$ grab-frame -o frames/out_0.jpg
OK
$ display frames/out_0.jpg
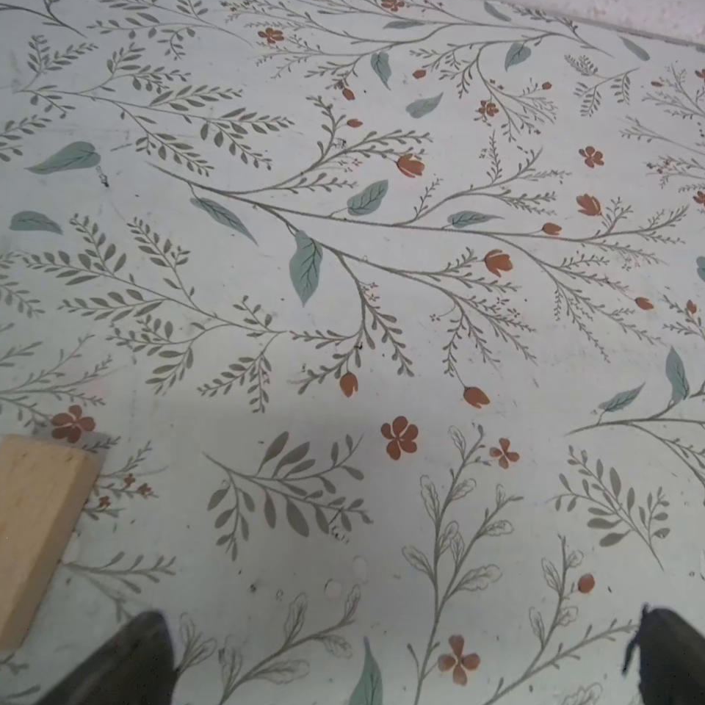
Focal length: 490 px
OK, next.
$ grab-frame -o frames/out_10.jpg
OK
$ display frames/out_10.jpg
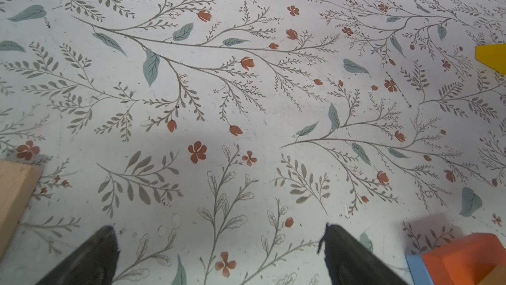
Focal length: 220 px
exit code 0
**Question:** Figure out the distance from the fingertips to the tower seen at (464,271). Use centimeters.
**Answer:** approximately 18.7 cm

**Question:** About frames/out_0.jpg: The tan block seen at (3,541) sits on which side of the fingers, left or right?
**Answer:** left

